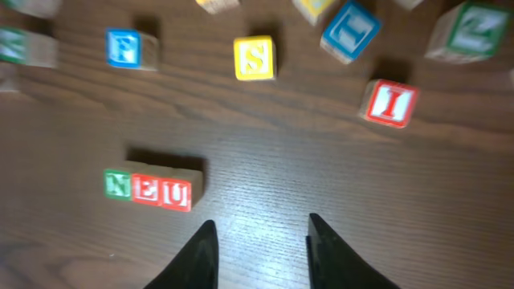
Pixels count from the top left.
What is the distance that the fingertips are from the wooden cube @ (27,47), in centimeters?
Around 28.9 cm
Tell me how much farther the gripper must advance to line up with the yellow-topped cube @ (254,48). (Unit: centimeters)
Around 14.2 cm
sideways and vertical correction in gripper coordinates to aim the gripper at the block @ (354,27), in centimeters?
7.1 cm to the right and 6.9 cm up
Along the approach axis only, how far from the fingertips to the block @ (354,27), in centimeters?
Around 13.2 cm
